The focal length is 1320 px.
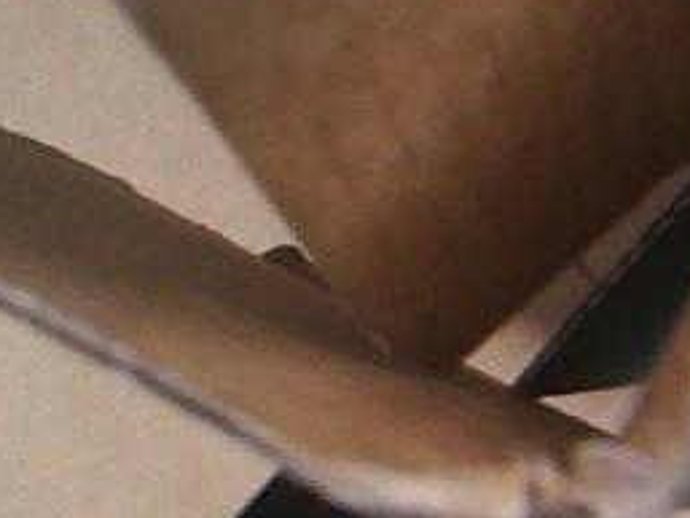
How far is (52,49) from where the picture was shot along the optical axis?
33.6 cm

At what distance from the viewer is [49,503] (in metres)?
0.337

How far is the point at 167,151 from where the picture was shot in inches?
12.61

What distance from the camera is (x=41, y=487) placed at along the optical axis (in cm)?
33.8

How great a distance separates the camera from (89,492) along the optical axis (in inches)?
13.03

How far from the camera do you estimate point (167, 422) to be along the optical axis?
321 millimetres

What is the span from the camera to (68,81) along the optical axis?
334 mm

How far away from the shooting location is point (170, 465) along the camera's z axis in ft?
1.050

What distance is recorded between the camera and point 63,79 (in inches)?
13.19
